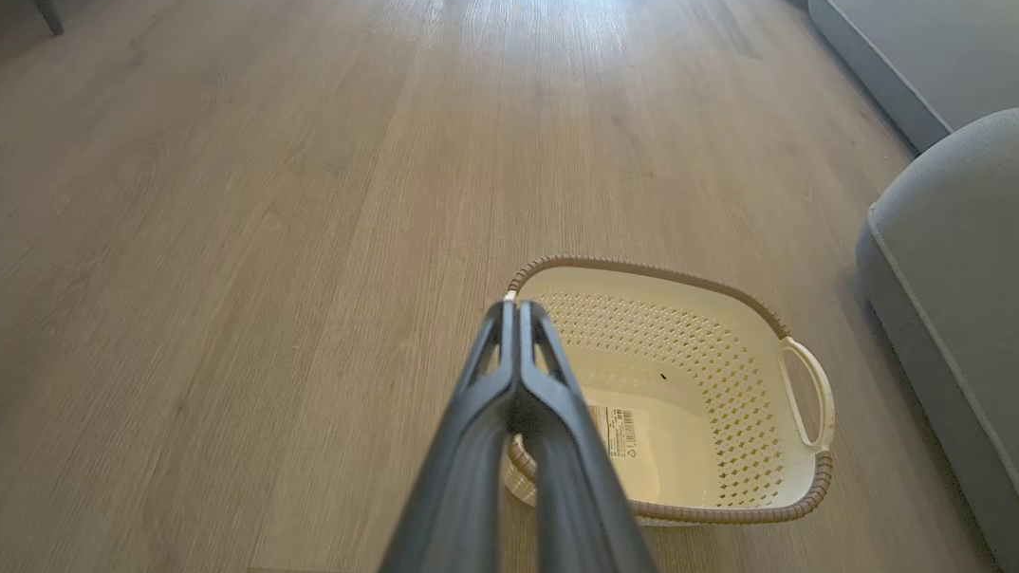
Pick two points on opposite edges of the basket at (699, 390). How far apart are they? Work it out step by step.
Real size ≈ 25.9 cm
Edges: (625, 263), (775, 521)
Size in pixels = sqrt((775 - 625)^2 + (521 - 263)^2) = 298 px
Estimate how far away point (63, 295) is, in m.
0.519
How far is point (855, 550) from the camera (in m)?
0.503
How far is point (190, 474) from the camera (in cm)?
43.2
